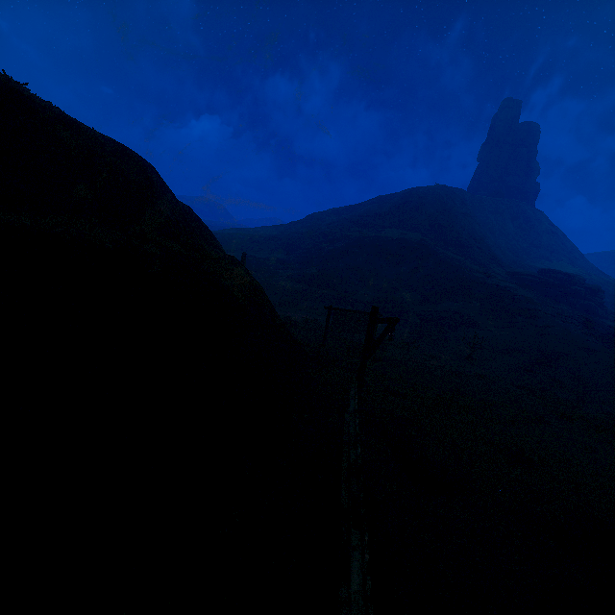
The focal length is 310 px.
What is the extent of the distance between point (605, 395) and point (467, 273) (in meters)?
21.7

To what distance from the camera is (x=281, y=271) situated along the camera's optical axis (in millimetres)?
39500

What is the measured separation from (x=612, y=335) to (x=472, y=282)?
1317 centimetres

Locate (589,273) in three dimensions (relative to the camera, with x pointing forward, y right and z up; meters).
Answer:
(63.97, 58.67, 7.10)

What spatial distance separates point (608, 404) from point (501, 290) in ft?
66.0

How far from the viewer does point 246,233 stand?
55.2 m

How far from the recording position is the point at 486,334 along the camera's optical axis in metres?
26.7

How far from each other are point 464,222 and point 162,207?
5313 centimetres

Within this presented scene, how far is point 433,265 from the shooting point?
37.9 m

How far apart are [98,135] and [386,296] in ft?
92.8

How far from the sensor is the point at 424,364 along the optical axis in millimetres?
16609

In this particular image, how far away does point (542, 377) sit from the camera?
60.9 feet

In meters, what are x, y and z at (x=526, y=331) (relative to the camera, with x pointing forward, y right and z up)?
(26.52, 18.85, -2.03)

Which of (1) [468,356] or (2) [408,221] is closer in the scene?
(1) [468,356]

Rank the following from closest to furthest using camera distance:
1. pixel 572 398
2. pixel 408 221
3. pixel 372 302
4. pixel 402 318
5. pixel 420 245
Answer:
pixel 572 398 → pixel 402 318 → pixel 372 302 → pixel 420 245 → pixel 408 221

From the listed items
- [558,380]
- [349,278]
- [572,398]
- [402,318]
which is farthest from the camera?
[349,278]

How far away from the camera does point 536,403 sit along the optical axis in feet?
44.2

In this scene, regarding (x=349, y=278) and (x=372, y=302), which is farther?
(x=349, y=278)

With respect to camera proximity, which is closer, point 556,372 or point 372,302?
point 556,372

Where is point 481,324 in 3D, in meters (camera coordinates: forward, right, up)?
(28.50, 16.16, -1.56)

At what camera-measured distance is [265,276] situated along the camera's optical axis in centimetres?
3822

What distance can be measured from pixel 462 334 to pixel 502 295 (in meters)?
9.73

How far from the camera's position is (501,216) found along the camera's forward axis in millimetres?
68000
